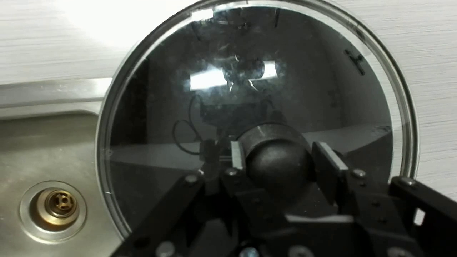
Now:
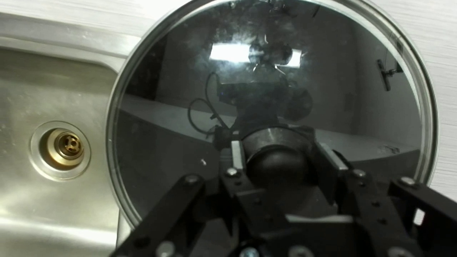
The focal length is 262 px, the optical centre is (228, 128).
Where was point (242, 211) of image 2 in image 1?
on the gripper
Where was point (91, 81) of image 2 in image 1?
[70, 133]
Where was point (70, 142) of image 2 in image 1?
[61, 200]
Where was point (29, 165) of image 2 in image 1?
[23, 235]
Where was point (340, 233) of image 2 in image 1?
on the gripper
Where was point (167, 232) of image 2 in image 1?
on the gripper
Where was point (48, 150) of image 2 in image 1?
[40, 214]
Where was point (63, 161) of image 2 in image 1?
[58, 221]
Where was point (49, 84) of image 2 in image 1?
[27, 146]
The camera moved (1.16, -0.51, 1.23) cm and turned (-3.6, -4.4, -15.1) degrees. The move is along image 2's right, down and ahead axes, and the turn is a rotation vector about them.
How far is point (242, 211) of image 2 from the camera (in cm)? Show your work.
Match in image 1: it moves with the camera, so can't triangulate
Depth by eye ≈ 9.6 cm
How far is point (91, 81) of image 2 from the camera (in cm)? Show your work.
Match in image 1: (70, 133)
Lens distortion: small
Corrected for the turn = (70, 133) rotated by (3.6, 4.4, 15.1) degrees = (101, 80)
Disparity in x = 101 − 91 = 10 px
Pixels from centre = 101 − 228 = -127 px
Depth = (focal length × move right − pixels from centre × move ahead) ÷ disparity = (262 × 1.16 − (-127) × 1.23) ÷ 10 = (303.92 − (-156.21)) ÷ 10 = 460.13 ÷ 10 = 46.0 cm
